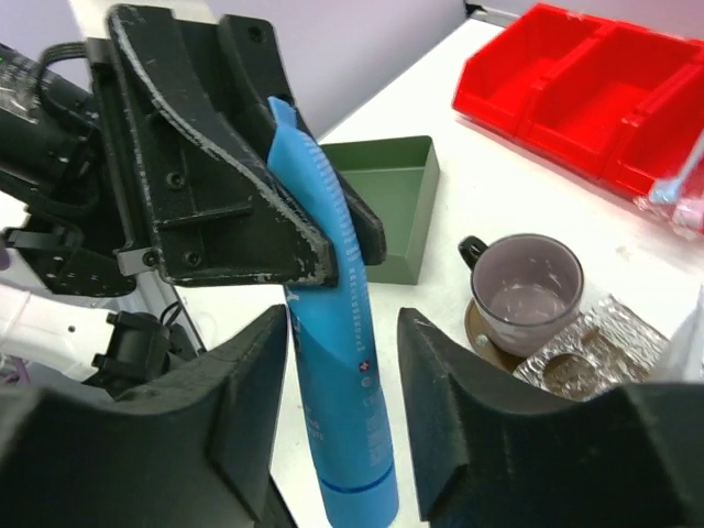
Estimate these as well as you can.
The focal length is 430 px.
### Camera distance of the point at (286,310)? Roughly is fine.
0.15 meters

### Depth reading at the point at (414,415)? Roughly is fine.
0.12 meters

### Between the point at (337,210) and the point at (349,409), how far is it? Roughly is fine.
0.06 meters

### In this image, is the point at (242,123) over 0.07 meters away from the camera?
Yep

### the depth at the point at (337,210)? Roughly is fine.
0.12 meters

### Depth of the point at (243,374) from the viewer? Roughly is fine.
0.09 meters

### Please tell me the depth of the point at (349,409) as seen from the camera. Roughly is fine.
0.14 meters

